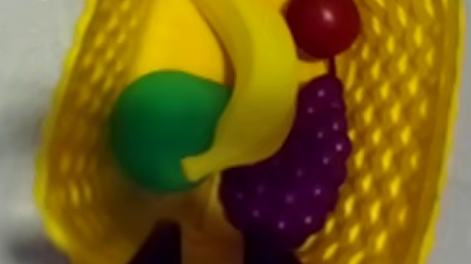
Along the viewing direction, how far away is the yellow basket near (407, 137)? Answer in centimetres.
25.8 centimetres.
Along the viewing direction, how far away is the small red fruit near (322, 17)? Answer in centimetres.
28.3 centimetres.
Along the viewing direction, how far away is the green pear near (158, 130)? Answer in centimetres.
23.9 centimetres.
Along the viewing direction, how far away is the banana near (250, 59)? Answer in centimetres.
25.5 centimetres.
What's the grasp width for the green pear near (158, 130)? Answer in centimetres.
5.2 centimetres.
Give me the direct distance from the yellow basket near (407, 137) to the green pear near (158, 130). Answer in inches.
5.1 inches.
